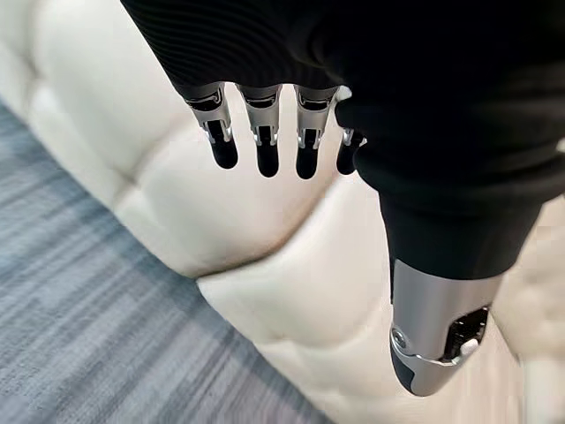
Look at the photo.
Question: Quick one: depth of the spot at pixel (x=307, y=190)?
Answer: approximately 15.5 in

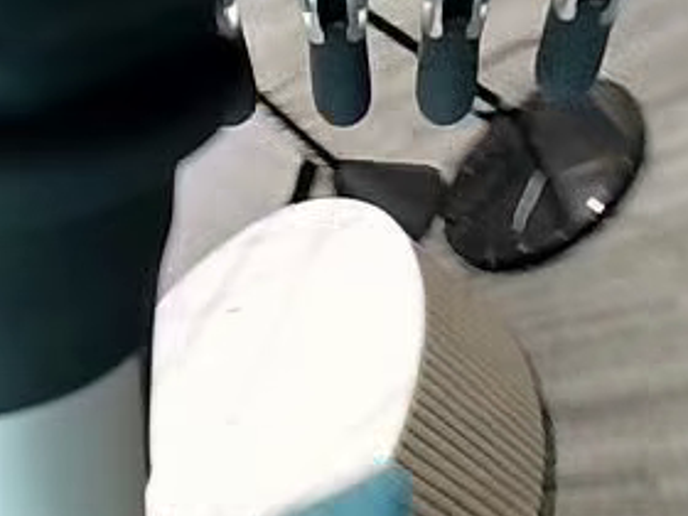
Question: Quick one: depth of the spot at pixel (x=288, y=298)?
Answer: approximately 30.7 in

